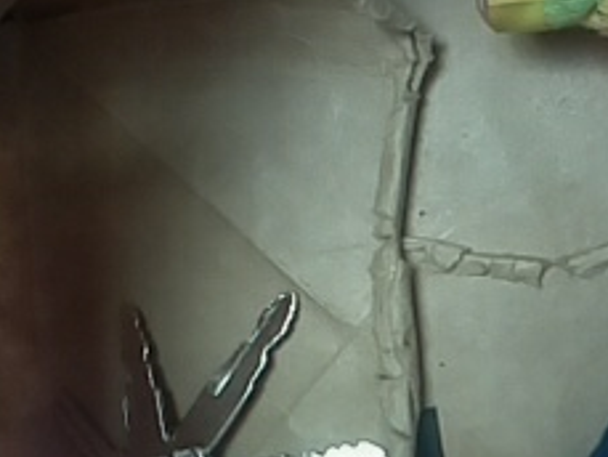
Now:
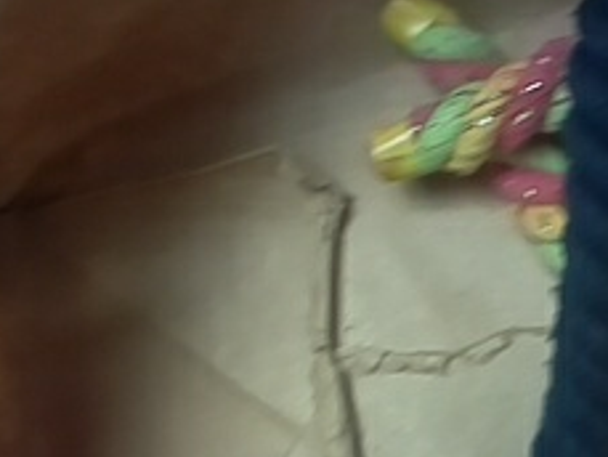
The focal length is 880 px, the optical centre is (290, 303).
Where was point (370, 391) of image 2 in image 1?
[441, 295]
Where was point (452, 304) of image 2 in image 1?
[559, 199]
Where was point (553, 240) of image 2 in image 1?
out of view
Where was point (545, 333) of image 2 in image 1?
out of view
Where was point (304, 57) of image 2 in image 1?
out of view
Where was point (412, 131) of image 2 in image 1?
out of view
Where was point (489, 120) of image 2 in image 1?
out of view
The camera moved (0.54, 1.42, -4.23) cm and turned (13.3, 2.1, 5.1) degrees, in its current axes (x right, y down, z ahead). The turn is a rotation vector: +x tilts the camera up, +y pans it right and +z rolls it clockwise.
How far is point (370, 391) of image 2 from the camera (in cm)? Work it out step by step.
In image 1: (441, 295)
Lens distortion: small
With the camera's turn undone = (441, 295) rotated by (-13.3, -2.1, -5.1) degrees = (419, 489)
Shift in y = 489 - 391 = 98 px
Pixels from centre = 489 - 303 = 186 px
Depth = (focal length * move down - pixels from centre * move ahead) / shift = (880 * 1.42 - 186 * (-4.23)) / 98 = (1249.6 - (-786.78)) / 98 = 2036.38 / 98 = 20.8 cm
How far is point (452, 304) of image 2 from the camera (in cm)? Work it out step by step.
In image 1: (559, 199)
Lens distortion: small
With the camera's turn undone = (559, 199) rotated by (-13.3, -2.1, -5.1) degrees = (522, 382)
Shift in y = 382 - 304 = 78 px
Pixels from centre = 382 - 303 = 79 px
Depth = (focal length * move down - pixels from centre * move ahead) / shift = (880 * 1.42 - 79 * (-4.23)) / 78 = (1249.6 - (-334.17)) / 78 = 1583.77 / 78 = 20.3 cm
